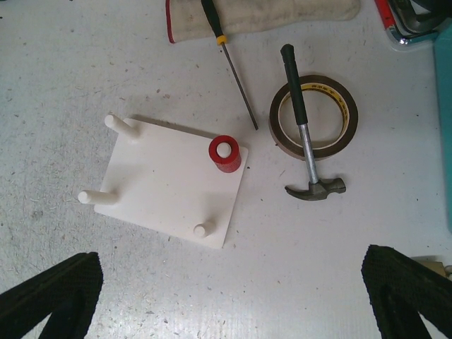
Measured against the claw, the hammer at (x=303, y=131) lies right.
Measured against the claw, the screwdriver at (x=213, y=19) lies left.
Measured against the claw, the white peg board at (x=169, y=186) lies left.
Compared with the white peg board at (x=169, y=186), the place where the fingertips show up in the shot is lower.
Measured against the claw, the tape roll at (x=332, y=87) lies right.
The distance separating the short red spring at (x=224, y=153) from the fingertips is 17 cm.
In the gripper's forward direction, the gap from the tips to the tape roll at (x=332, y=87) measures 26 cm.
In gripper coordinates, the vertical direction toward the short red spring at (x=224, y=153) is down.
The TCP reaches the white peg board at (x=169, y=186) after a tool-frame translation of 7 cm to the left, 9 cm down and 21 cm forward.
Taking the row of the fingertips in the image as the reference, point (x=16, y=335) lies below it.
